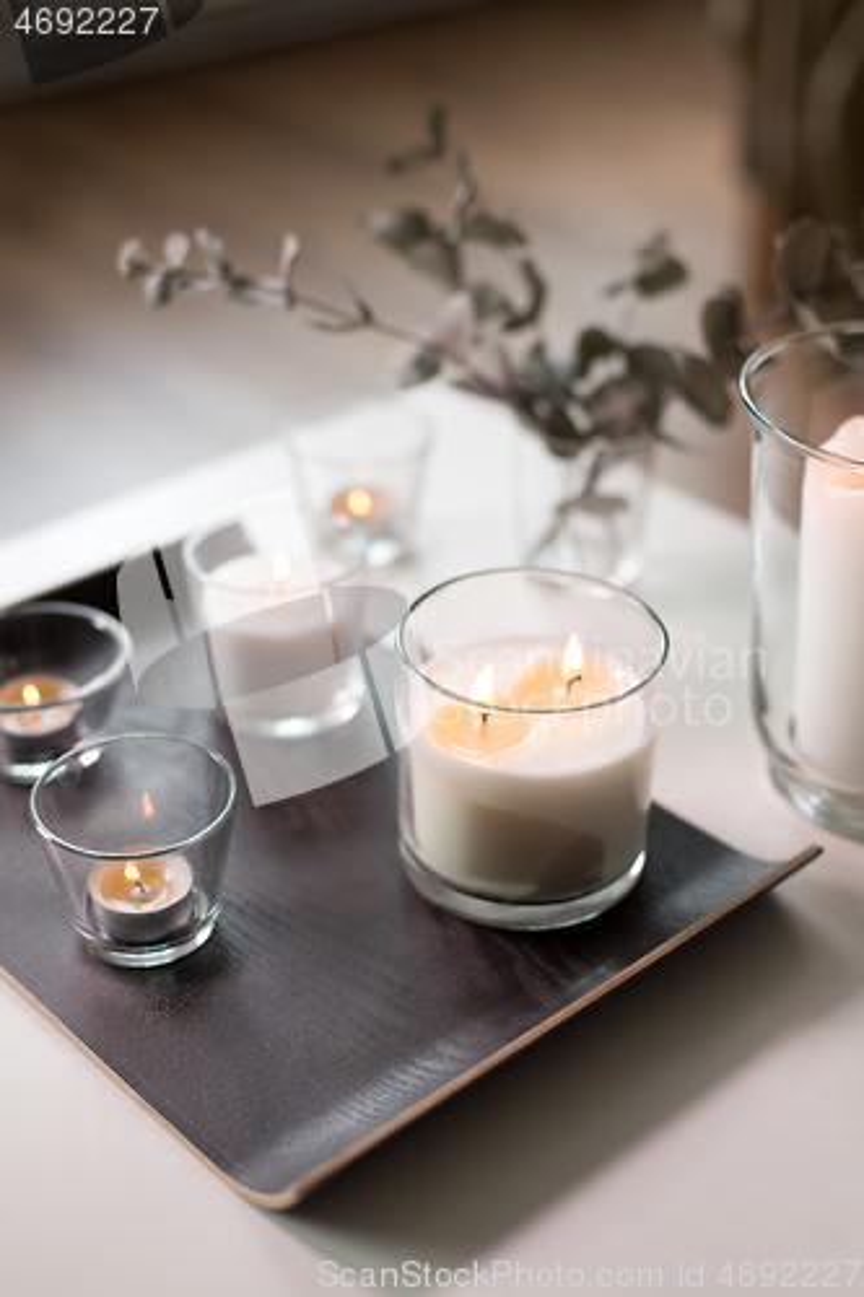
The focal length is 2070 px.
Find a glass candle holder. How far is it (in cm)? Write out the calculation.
Position in the image: (528, 745)
Edges: (520, 927), (535, 569)
Size in pixels = sqrt((535 - 520)^2 + (927 - 569)^2) = 358 px
Actual size: about 13.1 cm
Depth = focal length * actual size / size in pixels = 2070 * 13.1 / 358 = 75.7 cm
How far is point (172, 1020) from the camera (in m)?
0.722
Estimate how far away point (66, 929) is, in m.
0.760
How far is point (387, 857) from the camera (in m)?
0.800
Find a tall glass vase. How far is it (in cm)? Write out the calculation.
Position in the image: (582, 507)
Edges: (517, 442), (639, 571)
Size in pixels = sqrt((639 - 517)^2 + (571 - 442)^2) = 178 px
Actual size: about 8.5 cm
Depth = focal length * actual size / size in pixels = 2070 * 8.5 / 178 = 98.8 cm
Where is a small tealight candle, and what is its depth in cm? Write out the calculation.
Position in the image: (141, 896)
Edges: (92, 906), (190, 888)
Size in pixels = sqrt((190 - 92)^2 + (906 - 888)^2) = 100 px
Actual size: about 3.6 cm
Depth = focal length * actual size / size in pixels = 2070 * 3.6 / 100 = 74.5 cm
